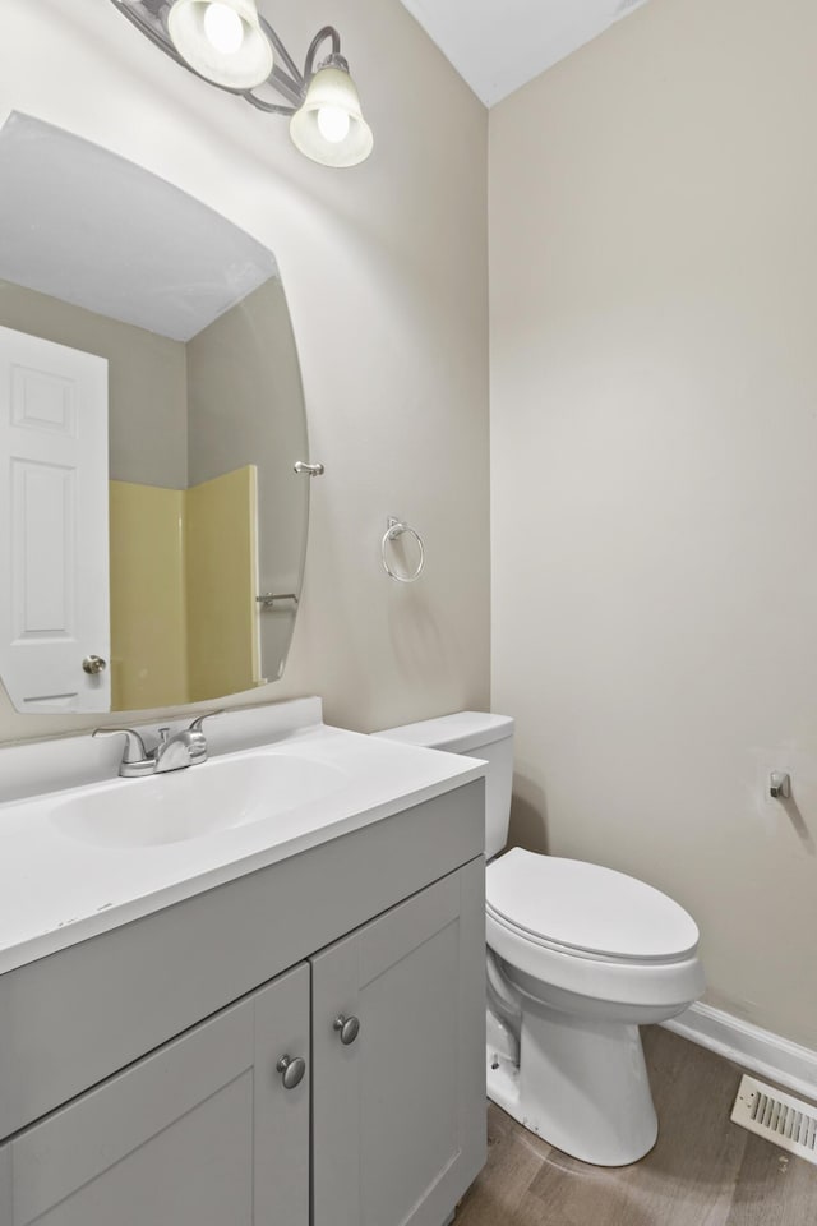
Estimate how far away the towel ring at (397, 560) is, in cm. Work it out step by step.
Edges: (402, 521), (402, 583)
Real span ≈ 16.1 cm
Span in the image = 583 - 521 = 62 px
Focal length ≈ 580 px
Distance = focal length × real span / span in the image = 580 × 16.1 / 62 = 150.6 cm
